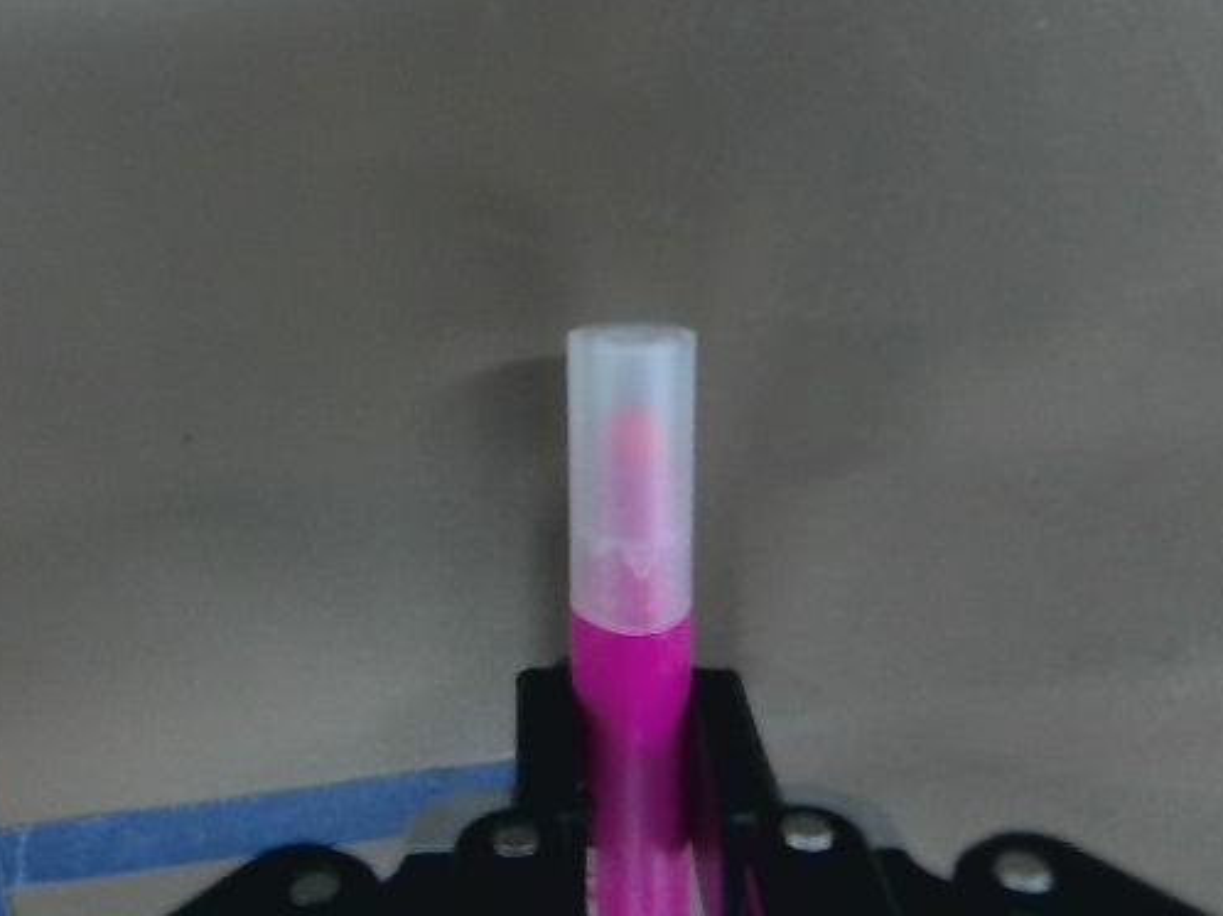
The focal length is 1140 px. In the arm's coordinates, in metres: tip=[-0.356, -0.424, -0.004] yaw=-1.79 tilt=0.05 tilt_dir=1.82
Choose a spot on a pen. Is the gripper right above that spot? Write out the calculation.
Pen: at (627, 374)
Spot straight below the gripper: (627, 739)
Gap right in the picture ≈ 0.000 m
Gap up in the picture ≈ 0.055 m
Picture right, in the arm's axes = (cos(yaw), sin(yaw)) = (cos(-1.79), sin(-1.79)) = (-0.217, -0.976)
Picture up, in the arm's axes = (-sin(yaw), cos(yaw)) = (0.976, -0.217)
Move = gap right × picture right + gap up × picture up = 0.000 × (-0.217, -0.976) + 0.055 × (0.976, -0.217) = (0.054, -0.012) m
New position = tip + move = (-0.356, -0.424) + (0.054, -0.012) = (-0.302, -0.436) m
Distance to move = √(0.054² + (-0.012)²) = 0.055 m
Lined up (within 0.02 m)? 0.055 ≥ 0.02, so no
